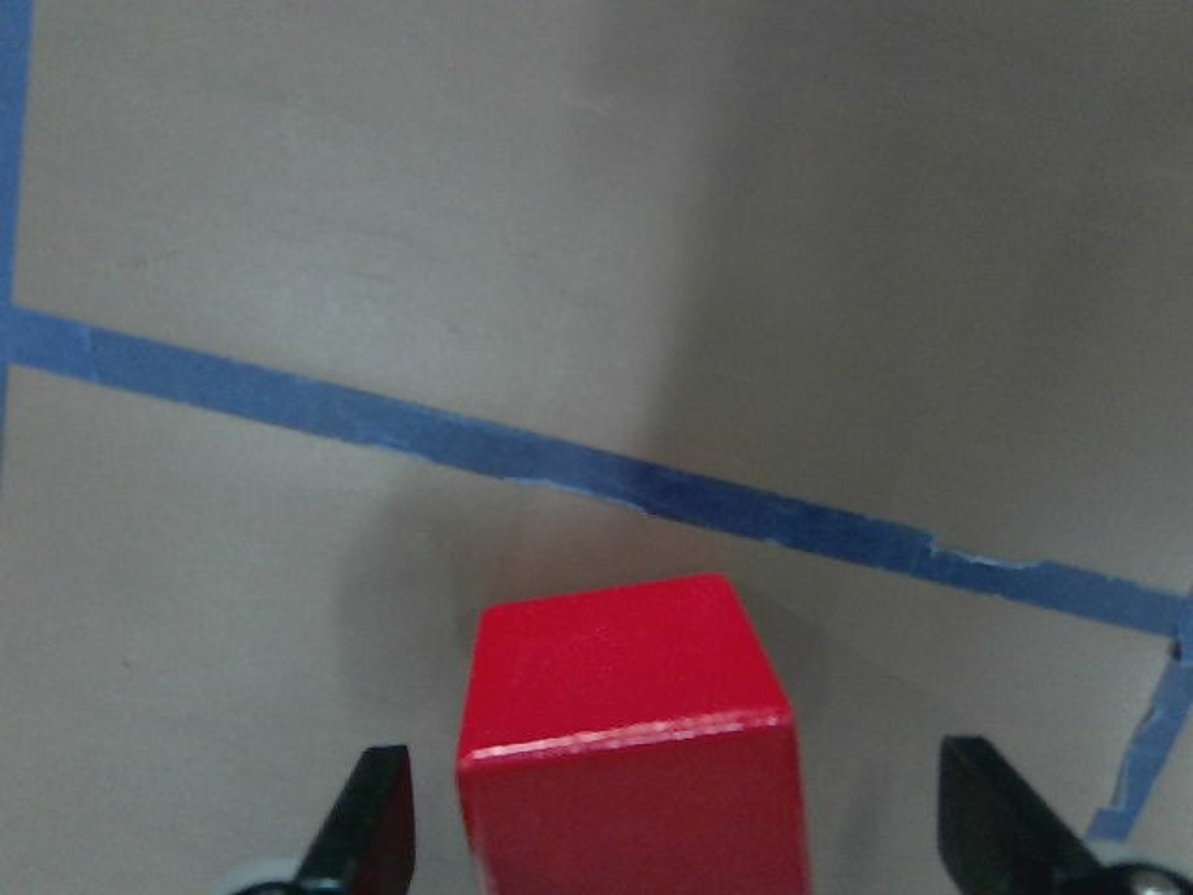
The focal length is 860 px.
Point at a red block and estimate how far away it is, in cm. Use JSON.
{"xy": [627, 765], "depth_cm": 12.2}
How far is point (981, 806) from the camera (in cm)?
12.9
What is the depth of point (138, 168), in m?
0.15
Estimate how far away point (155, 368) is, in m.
0.16
